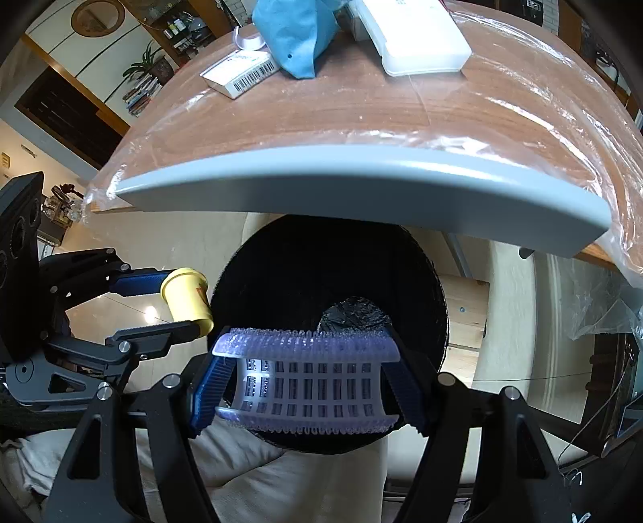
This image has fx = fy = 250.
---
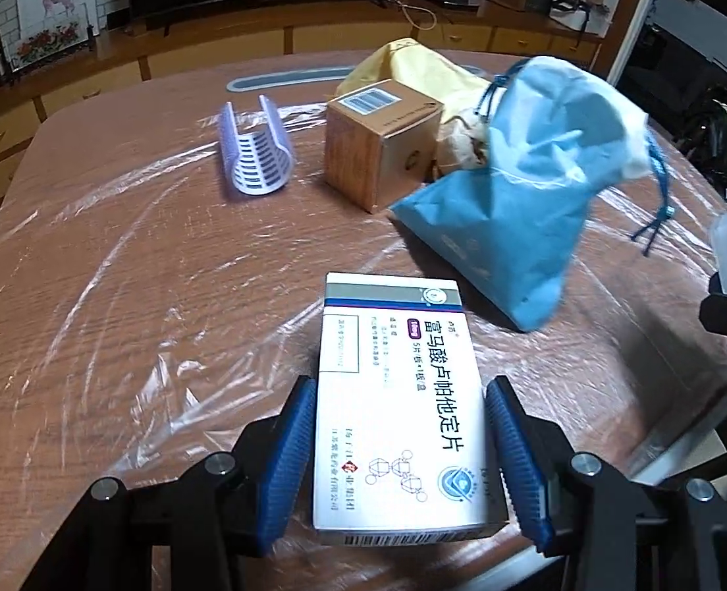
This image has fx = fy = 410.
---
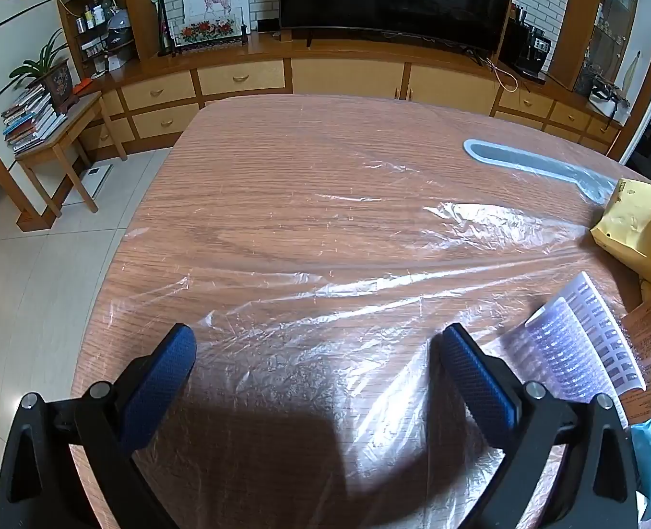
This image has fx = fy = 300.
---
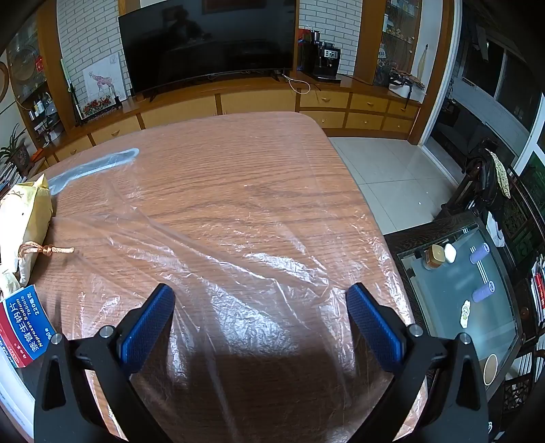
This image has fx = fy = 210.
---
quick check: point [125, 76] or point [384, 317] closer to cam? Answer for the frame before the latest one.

point [384, 317]

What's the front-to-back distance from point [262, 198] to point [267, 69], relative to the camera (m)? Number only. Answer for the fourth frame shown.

1.076

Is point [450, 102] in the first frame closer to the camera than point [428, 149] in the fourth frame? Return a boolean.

True

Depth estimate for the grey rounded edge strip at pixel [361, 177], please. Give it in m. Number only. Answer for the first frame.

0.079

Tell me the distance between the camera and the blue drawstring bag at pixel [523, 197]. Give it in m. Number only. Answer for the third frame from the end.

0.156

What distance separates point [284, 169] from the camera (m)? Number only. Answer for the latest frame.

0.173

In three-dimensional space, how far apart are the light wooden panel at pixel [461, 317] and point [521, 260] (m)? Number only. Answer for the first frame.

0.637

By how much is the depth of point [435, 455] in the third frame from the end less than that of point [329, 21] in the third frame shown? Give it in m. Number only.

0.982

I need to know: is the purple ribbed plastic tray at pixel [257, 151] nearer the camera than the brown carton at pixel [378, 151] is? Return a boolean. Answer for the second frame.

False

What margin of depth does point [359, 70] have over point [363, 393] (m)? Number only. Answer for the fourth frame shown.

1.420

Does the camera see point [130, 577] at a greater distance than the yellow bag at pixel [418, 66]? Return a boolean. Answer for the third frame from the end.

False

